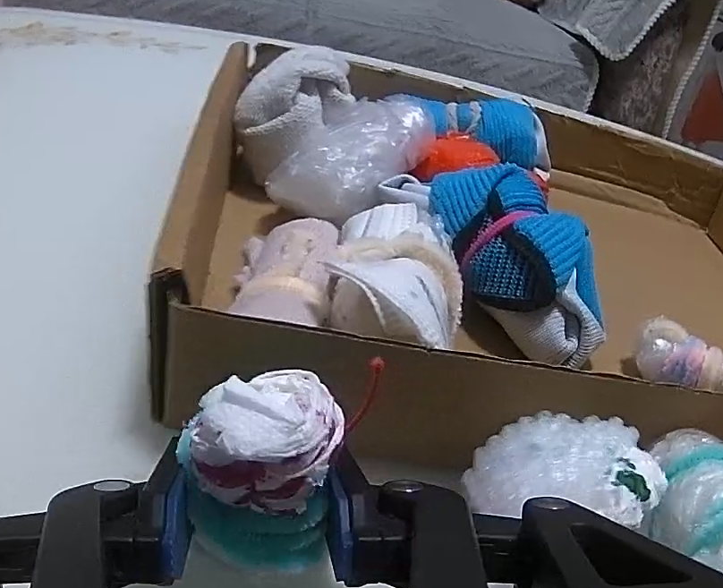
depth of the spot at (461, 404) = 16.8 centimeters.
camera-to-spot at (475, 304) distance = 26.3 centimeters.
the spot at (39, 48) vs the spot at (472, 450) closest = The spot at (472, 450).
